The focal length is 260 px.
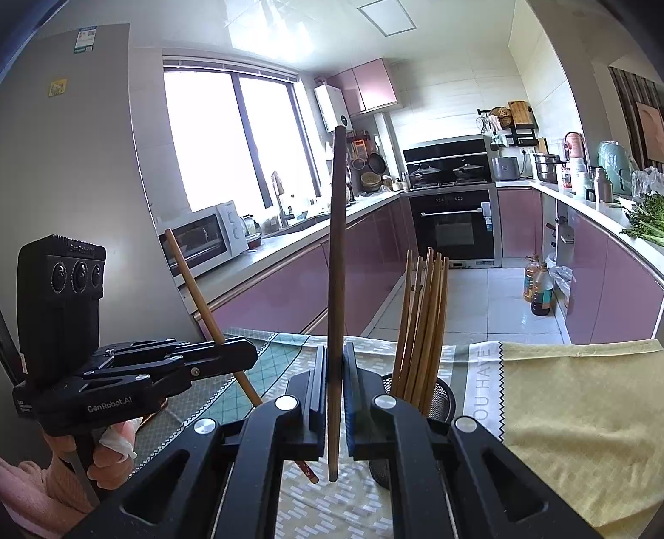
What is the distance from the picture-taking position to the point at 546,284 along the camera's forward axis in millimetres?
1260

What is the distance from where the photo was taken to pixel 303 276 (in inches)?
44.92

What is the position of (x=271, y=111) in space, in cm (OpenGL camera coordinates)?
(-53.0, 142.1, -198.1)

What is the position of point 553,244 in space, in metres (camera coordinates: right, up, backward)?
(1.481, 0.207, -1.280)

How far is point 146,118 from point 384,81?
222.7cm

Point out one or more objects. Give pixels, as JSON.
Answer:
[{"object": "mesh cup", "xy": [441, 403]}]

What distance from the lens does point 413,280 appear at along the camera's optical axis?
23.2cm

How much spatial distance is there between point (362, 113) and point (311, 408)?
292.1 centimetres

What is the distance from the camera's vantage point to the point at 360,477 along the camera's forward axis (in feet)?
0.676

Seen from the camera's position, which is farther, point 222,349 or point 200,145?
point 200,145

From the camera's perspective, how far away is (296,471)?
22.9 centimetres

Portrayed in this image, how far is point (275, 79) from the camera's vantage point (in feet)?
6.185

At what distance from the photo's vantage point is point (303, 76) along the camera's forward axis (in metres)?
2.086

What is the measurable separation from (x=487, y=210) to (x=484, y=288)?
27.08 inches

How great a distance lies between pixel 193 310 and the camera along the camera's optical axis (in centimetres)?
69.8

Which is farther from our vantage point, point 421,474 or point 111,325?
point 111,325

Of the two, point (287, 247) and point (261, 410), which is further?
point (287, 247)

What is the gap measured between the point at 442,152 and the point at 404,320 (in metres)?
2.632
